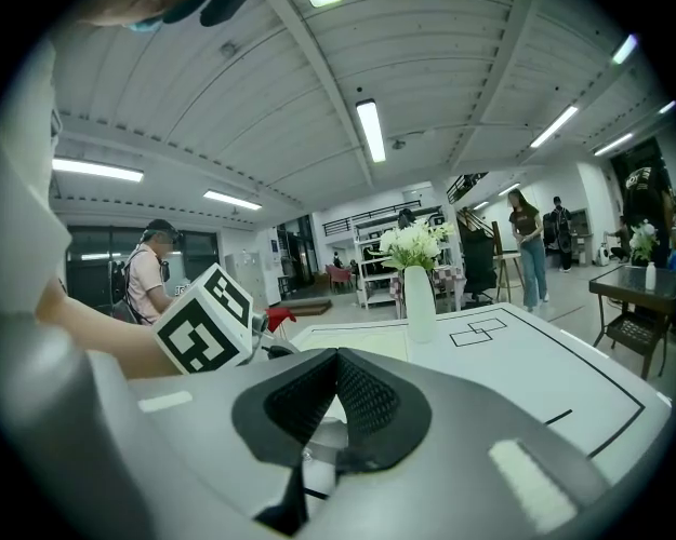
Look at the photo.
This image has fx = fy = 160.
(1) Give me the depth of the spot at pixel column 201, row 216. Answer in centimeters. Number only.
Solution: 321.6
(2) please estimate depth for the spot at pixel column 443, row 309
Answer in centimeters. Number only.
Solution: 224.9
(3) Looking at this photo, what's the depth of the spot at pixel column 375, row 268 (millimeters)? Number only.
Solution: 3559
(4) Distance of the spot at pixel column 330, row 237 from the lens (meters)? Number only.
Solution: 4.261
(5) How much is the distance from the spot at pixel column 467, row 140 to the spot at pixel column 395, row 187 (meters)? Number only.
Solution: 1.731
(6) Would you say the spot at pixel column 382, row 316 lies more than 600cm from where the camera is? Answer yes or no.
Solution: no
